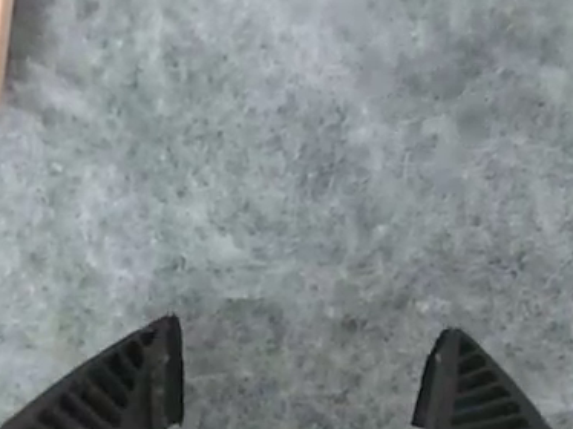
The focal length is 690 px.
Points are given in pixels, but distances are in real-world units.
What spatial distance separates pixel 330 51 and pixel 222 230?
0.126ft

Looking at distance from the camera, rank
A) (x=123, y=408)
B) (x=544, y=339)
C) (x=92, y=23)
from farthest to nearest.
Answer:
1. (x=544, y=339)
2. (x=92, y=23)
3. (x=123, y=408)

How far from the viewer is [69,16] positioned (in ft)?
0.384

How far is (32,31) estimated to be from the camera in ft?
0.379

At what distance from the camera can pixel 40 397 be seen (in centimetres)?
9.5

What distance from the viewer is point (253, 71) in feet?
0.416

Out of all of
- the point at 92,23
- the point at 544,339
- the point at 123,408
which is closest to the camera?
the point at 123,408

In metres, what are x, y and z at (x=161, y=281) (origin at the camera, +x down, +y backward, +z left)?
(0.012, -0.124, 0.023)

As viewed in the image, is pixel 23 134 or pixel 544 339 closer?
pixel 23 134

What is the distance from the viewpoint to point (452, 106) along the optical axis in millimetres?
137

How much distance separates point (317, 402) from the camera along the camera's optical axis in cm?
13.2

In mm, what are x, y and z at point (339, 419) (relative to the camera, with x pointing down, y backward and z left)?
(39, -134, -10)

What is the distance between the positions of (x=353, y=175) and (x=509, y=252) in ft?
0.117

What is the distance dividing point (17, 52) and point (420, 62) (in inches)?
2.89

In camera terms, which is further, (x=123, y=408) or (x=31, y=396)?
(x=31, y=396)

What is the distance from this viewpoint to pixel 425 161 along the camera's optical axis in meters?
0.136

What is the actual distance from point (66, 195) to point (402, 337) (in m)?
0.069

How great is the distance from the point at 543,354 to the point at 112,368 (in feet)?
0.289

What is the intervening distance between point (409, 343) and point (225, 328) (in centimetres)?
3.6

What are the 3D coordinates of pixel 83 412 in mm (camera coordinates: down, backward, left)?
(27, -94, 28)

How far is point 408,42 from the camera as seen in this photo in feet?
0.439

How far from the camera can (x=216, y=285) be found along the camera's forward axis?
0.127m

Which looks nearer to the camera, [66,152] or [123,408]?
[123,408]
